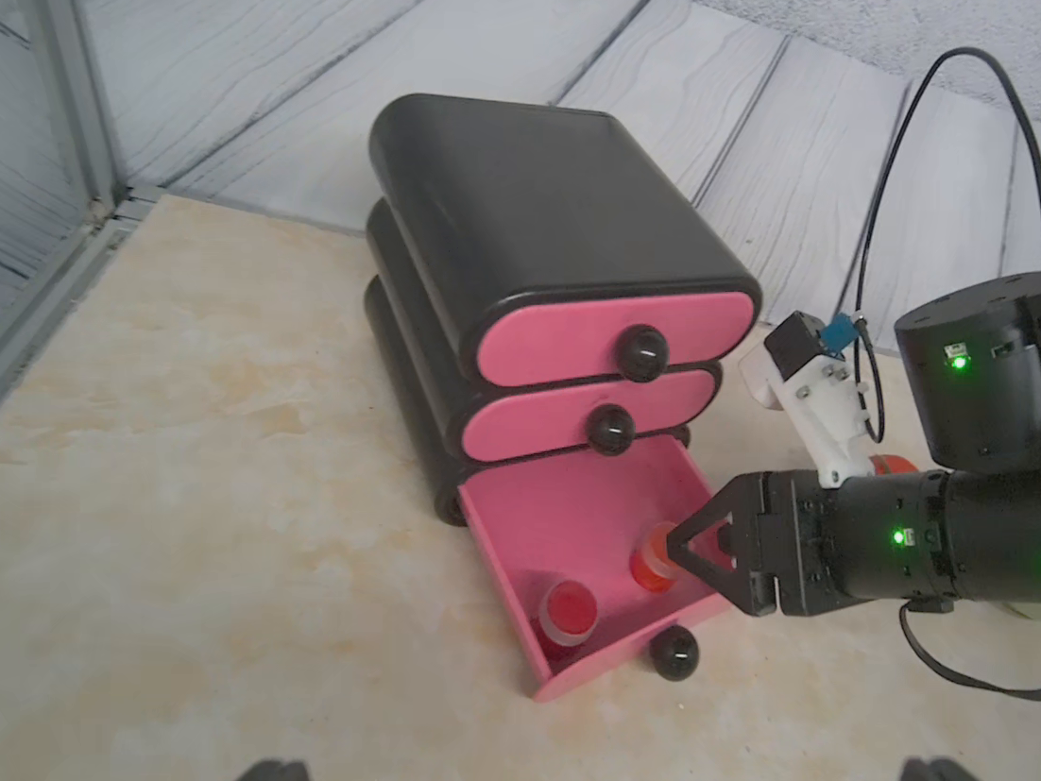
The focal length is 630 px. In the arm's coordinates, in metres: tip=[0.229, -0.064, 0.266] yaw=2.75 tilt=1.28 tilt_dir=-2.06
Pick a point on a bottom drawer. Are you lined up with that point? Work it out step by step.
Bottom drawer: pixel (581, 505)
Where the gripper would land if it went straight down: below the image
Offset right in the image ≈ 0.074 m
Offset up in the image ≈ 0.233 m
Image right, in the arm's axes = (cos(yaw), sin(yaw)) = (cos(2.75), sin(2.75)) = (-0.924, 0.382)
Image up, in the arm's axes = (-sin(yaw), cos(yaw)) = (-0.382, -0.924)
Move = offset right × image right + offset up × image up = 0.074 × (-0.924, 0.382) + 0.233 × (-0.382, -0.924) = (-0.157, -0.187) m
New position = tip + move = (0.229, -0.064) + (-0.157, -0.187) = (0.072, -0.251) m
Distance to move = √((-0.157)² + (-0.187)²) = 0.244 m
Lined up (within 0.02 m)? 0.244 ≥ 0.02, so no
